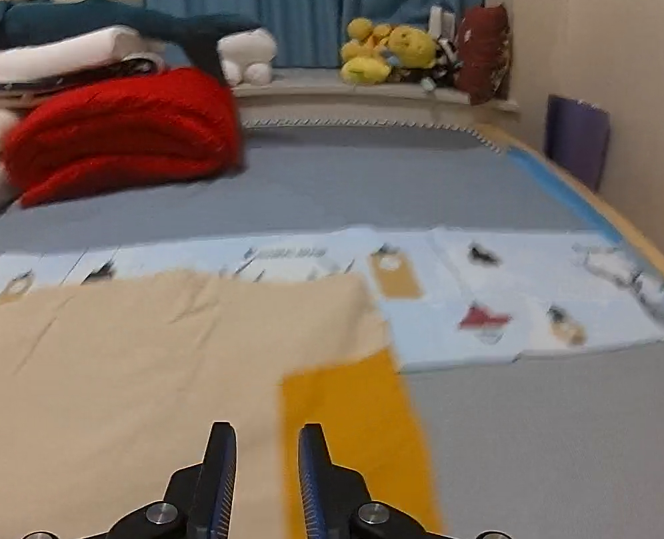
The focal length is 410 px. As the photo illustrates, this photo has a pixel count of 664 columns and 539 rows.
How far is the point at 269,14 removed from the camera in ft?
5.48

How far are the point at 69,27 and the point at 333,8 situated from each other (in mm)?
1253

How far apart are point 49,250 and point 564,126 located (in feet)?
4.63

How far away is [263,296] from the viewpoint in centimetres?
44.4

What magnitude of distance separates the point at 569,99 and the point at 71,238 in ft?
4.66

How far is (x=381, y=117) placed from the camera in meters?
1.34

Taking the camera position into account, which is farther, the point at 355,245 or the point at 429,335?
the point at 355,245

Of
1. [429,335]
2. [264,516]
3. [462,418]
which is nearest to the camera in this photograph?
[264,516]

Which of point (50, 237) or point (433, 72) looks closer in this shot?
point (50, 237)

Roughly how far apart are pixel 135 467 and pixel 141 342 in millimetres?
131

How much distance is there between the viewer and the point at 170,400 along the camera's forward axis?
30.4 centimetres

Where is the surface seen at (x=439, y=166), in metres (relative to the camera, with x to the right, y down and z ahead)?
(0.277, -0.263, 1.003)

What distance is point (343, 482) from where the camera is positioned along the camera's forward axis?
0.09 m

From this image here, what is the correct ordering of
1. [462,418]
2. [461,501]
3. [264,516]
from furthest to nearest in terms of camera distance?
1. [462,418]
2. [461,501]
3. [264,516]

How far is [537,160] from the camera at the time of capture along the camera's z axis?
996 millimetres

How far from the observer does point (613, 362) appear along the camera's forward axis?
45.1 cm

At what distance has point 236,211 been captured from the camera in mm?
748

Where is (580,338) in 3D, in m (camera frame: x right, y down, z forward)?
(0.346, 0.079, 0.488)

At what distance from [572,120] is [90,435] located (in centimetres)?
140.2

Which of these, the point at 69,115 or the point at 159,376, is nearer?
the point at 159,376

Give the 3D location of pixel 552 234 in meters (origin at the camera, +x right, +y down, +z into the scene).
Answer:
(0.438, -0.081, 0.732)

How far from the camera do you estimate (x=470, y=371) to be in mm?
433

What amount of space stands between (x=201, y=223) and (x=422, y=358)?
1.512 ft
